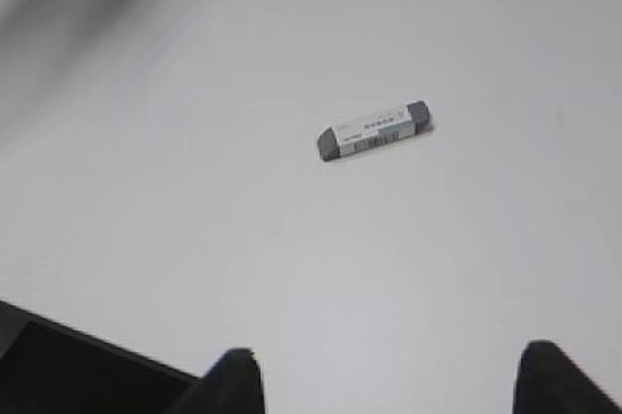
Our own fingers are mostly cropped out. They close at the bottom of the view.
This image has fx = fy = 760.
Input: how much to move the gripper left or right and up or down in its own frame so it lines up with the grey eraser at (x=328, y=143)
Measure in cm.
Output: Left 2.9 centimetres, down 4.8 centimetres
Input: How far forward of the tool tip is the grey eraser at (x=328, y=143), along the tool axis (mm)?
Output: 304 millimetres
